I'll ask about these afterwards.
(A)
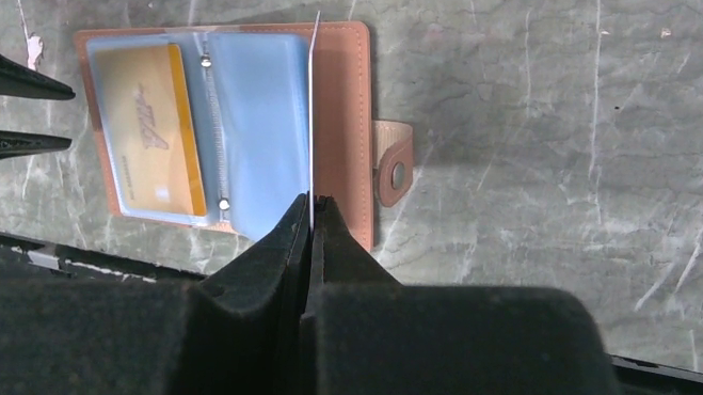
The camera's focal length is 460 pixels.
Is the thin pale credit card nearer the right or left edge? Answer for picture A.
left
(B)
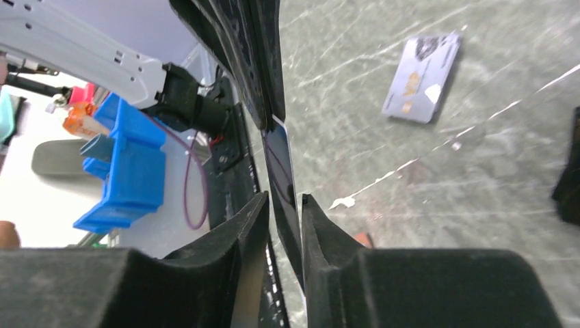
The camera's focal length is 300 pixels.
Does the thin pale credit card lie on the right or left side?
right
